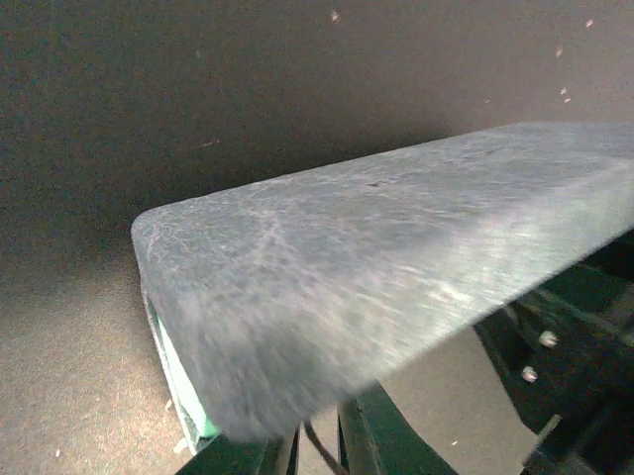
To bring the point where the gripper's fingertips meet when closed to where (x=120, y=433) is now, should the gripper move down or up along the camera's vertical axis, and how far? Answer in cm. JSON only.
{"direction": "down", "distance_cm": 2.8}

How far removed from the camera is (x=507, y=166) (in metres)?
0.09

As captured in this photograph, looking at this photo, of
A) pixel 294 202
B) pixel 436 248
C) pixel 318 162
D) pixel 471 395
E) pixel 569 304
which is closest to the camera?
pixel 436 248

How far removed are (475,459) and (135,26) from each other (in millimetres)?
277

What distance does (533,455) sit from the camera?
0.12 metres

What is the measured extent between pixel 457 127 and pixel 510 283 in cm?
11.9

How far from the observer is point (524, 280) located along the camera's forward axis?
0.07m

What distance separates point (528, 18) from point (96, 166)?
19.0 centimetres

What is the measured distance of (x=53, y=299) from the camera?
103mm

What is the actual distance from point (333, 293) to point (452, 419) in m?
0.20

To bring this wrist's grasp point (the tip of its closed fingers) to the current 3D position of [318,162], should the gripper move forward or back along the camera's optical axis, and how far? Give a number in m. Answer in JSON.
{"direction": "forward", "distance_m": 0.040}

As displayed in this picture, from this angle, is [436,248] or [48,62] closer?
[436,248]

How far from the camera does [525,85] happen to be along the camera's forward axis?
18.5cm

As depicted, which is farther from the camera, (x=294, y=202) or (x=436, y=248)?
(x=294, y=202)

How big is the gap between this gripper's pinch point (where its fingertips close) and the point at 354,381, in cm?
4.8

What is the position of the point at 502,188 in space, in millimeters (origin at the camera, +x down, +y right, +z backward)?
(-10, 36, -76)

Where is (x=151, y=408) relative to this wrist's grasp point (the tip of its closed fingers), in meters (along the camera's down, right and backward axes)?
(0.021, -0.054, -0.028)

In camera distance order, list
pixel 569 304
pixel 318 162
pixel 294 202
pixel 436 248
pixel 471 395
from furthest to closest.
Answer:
pixel 471 395 > pixel 318 162 > pixel 569 304 > pixel 294 202 > pixel 436 248

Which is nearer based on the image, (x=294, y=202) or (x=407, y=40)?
(x=294, y=202)

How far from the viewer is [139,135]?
4.14 inches

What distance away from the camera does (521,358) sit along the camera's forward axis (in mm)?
141

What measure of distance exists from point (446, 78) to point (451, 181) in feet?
0.31

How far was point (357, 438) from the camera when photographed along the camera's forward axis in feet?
0.20

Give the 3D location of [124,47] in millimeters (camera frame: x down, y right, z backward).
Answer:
(-50, -50, -99)

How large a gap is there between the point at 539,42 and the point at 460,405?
0.629 ft

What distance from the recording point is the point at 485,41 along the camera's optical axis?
0.17 metres

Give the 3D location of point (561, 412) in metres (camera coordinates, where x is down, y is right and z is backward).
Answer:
(0.053, 0.076, -0.119)
